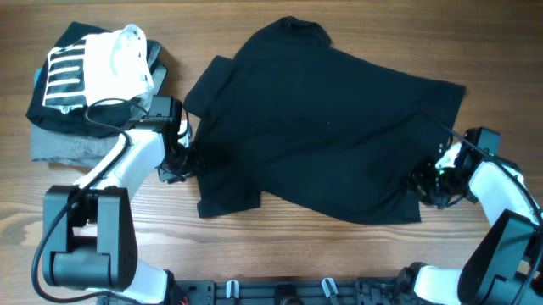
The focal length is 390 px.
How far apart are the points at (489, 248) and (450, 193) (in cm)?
31.0
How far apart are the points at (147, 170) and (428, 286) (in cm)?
48.9
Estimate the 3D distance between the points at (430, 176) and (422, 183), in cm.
2.1
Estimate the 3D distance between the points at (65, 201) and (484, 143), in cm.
67.7
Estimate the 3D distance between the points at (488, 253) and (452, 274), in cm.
13.4
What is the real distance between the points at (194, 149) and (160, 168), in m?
0.082
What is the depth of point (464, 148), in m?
0.736
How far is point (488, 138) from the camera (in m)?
0.705
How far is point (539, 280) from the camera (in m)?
0.474
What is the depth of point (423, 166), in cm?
79.6
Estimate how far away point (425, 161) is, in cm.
79.8
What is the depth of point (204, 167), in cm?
80.0
